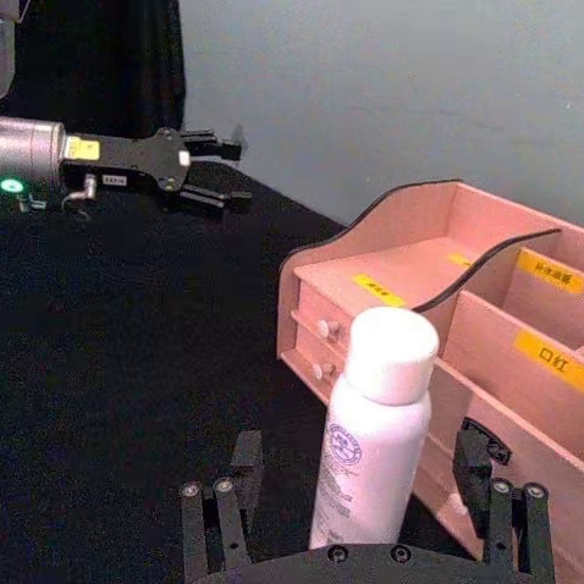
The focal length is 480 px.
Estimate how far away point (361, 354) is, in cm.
18.3
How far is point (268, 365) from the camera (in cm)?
39.1
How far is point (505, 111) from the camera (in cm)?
47.3
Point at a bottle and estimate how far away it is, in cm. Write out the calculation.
Location: (379, 416)
Opposite edges: (327, 423), (424, 440)
Size in pixels = sqrt((424 - 327)^2 + (440 - 423)^2) = 98 px
True size: about 4.1 cm
Distance from the camera = focal length * true size / size in pixels = 480 * 4.1 / 98 = 20.1 cm
